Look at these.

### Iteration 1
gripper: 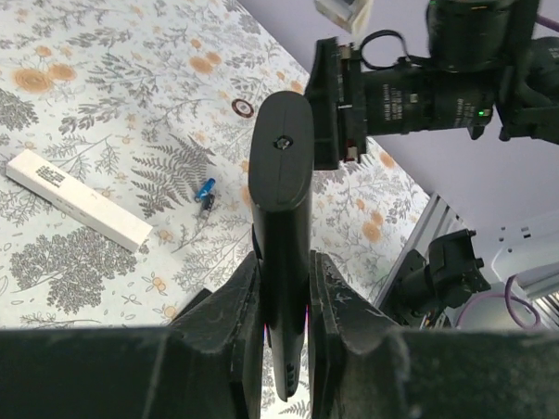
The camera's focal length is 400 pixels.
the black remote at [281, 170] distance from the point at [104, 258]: 0.395 m
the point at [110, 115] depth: 0.533 m
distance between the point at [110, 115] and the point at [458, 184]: 0.671 m

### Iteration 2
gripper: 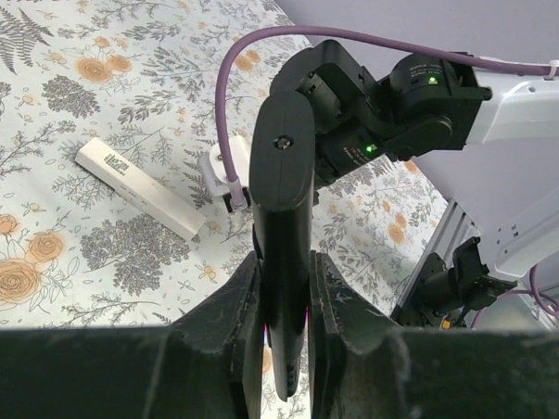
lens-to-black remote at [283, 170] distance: 0.086 m
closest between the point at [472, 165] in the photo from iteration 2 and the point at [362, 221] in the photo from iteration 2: The point at [362, 221] in the photo from iteration 2
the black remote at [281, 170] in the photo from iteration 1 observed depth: 0.086 m
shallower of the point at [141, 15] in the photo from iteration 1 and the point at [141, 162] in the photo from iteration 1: The point at [141, 162] in the photo from iteration 1
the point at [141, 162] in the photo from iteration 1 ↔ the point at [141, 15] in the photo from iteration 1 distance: 0.312 m
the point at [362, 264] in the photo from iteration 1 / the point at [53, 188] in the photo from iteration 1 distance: 0.433 m
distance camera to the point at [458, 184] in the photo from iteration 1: 0.824 m
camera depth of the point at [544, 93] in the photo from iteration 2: 0.310 m
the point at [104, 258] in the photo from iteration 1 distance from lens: 0.430 m
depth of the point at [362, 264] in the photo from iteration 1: 0.625 m
